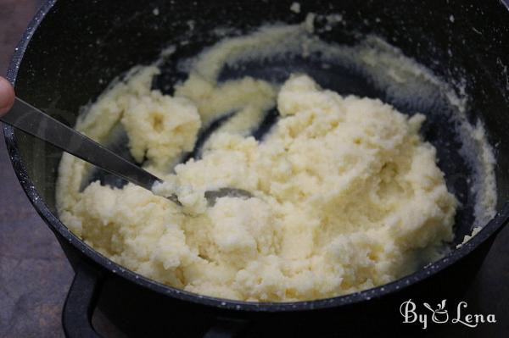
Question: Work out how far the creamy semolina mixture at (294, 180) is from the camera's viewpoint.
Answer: 49.9 centimeters

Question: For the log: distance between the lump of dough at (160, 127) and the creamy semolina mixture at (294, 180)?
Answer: 8.0 centimeters

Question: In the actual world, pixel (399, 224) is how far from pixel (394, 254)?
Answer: 1.6 centimeters

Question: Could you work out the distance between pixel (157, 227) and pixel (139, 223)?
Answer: 0.9 centimeters

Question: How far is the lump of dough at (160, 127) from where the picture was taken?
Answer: 52.6 centimeters

